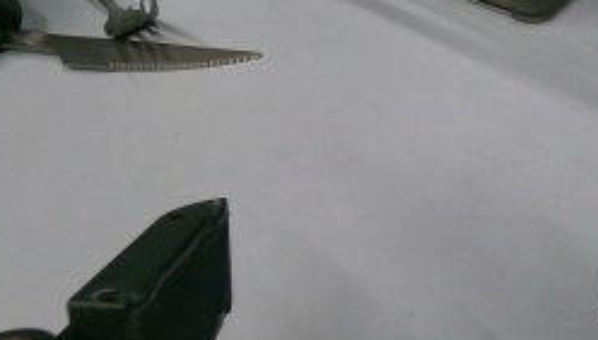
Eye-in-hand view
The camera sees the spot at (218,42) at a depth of 249 millimeters.
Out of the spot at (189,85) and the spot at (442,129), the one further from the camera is the spot at (189,85).
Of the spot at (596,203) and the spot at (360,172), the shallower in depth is the spot at (596,203).
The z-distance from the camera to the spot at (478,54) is 198 millimeters.
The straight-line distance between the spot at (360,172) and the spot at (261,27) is 108 millimeters.
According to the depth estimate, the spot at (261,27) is 248 millimeters from the camera.
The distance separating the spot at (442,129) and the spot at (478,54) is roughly 44 millimeters.
